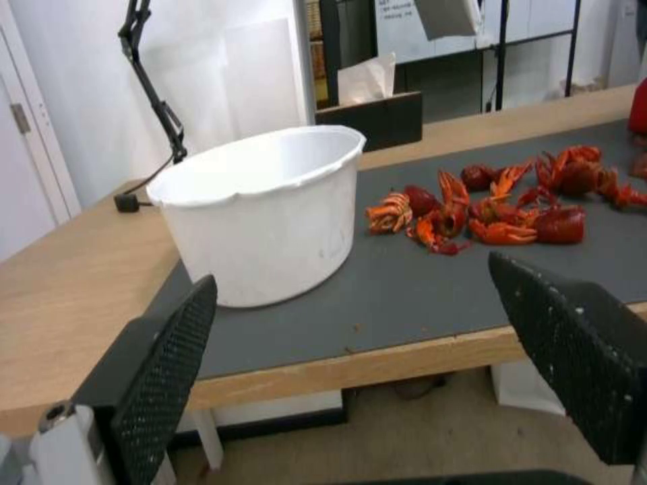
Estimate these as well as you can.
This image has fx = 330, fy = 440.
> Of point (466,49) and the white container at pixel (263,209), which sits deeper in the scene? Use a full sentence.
Of point (466,49) and the white container at pixel (263,209), the one farther from the camera is point (466,49).
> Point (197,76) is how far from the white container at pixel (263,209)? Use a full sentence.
A string stretched from the white container at pixel (263,209) to point (197,76) would measure 26.2 inches.
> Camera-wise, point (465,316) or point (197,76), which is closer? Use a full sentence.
When point (465,316) and point (197,76) are compared by distance to the camera, the closer is point (465,316).
